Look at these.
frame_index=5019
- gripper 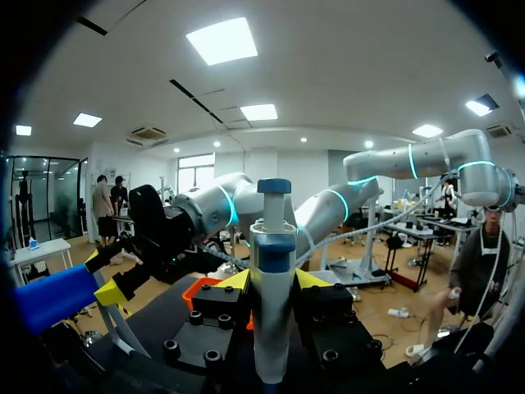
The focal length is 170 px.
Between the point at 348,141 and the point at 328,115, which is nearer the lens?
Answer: the point at 328,115
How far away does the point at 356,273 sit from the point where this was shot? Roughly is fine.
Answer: roughly 2.0 m
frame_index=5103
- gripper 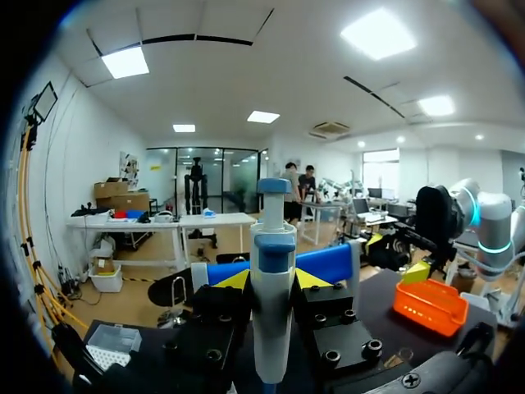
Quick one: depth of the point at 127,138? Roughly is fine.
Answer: roughly 3.0 m
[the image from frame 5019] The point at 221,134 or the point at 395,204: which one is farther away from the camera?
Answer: the point at 395,204
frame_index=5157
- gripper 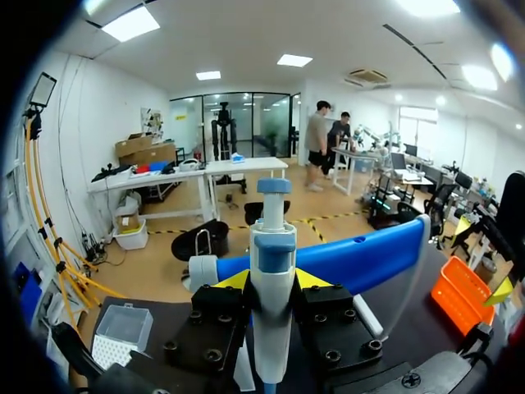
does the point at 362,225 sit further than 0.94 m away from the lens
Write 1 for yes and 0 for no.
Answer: 1
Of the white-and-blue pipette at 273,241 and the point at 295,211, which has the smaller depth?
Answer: the white-and-blue pipette at 273,241
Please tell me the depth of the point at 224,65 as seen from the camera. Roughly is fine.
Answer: roughly 2.9 m
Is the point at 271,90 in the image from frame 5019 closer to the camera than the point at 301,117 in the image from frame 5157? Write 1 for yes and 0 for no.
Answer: 1
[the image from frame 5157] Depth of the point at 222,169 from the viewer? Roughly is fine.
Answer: roughly 1.6 m
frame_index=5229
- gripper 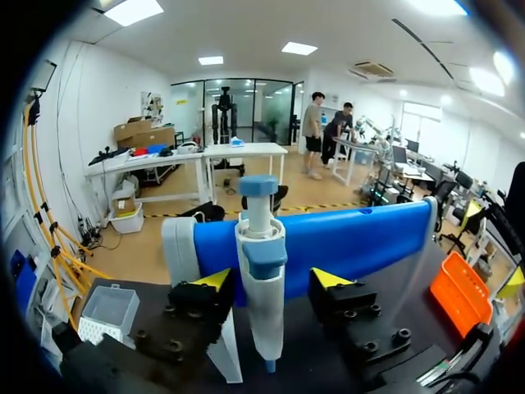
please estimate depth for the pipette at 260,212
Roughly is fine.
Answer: roughly 0.1 m
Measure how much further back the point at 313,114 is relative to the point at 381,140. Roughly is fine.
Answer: roughly 0.6 m
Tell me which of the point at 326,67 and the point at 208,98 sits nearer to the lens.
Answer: the point at 326,67
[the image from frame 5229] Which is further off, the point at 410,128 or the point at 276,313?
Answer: the point at 410,128
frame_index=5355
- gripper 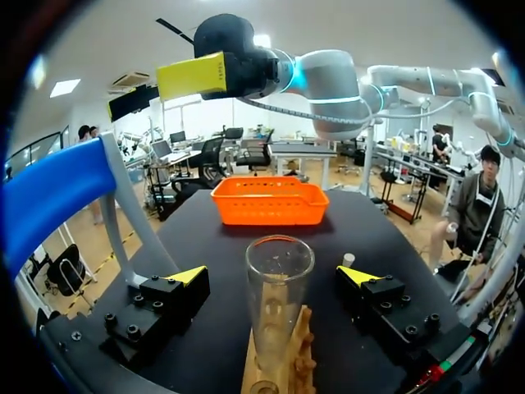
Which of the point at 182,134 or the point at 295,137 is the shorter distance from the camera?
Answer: the point at 295,137
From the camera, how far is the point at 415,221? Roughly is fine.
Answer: roughly 1.8 m
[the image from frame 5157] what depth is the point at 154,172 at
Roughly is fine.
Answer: roughly 1.5 m
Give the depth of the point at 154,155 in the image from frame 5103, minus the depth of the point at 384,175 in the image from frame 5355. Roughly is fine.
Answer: 1.5 m
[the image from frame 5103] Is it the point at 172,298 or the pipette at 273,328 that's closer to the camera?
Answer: the pipette at 273,328
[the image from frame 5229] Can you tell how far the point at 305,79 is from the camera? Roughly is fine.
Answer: roughly 3.8 m
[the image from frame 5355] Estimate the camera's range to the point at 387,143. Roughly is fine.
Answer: roughly 4.2 m
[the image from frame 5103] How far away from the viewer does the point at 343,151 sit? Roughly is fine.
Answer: roughly 5.7 m
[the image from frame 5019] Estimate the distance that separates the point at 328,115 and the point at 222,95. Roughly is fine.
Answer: roughly 2.0 m
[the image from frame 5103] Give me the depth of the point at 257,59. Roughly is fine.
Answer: roughly 1.5 m
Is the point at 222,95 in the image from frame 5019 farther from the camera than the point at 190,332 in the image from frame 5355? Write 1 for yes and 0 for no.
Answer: 1
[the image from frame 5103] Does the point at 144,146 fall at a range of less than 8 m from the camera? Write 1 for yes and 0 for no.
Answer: 1
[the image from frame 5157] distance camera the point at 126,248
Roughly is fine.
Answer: roughly 1.4 m
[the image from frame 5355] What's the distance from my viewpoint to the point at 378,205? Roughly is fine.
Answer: roughly 2.0 m
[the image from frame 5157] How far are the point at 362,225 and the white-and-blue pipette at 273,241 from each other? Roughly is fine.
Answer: roughly 2.3 m
